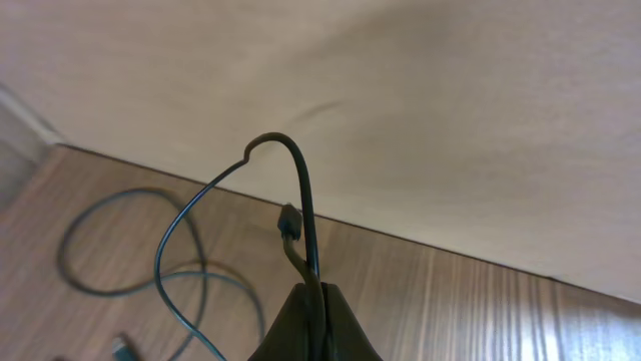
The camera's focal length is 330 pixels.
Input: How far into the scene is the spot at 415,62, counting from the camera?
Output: 0.175 m from the camera.
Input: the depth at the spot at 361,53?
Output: It's about 0.181 m away.
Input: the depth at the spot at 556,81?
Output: Depth: 0.161 m.
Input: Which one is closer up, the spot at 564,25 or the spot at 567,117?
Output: I'd say the spot at 564,25.
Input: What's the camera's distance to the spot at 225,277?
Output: That's 0.363 m.
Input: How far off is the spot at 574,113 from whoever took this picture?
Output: The camera is 0.174 m from the spot at 574,113.
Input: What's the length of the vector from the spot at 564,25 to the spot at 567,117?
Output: Just about 0.060 m.
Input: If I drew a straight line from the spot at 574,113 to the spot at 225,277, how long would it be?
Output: ~0.339 m
